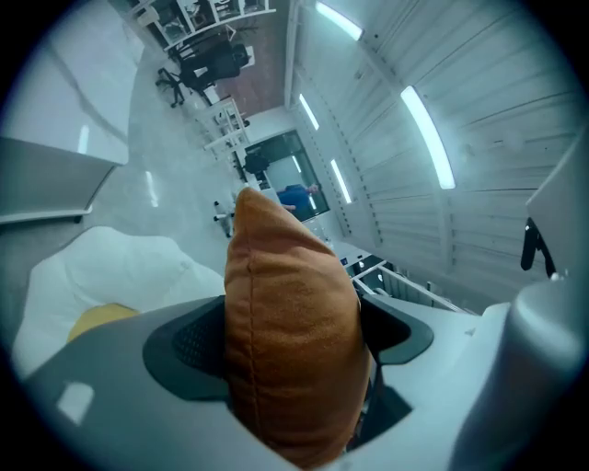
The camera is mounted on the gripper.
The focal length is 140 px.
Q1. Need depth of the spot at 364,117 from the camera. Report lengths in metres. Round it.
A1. 1.9

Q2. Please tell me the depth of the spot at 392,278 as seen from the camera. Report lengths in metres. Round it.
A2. 1.6

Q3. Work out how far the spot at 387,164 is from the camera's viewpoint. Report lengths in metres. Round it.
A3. 2.0

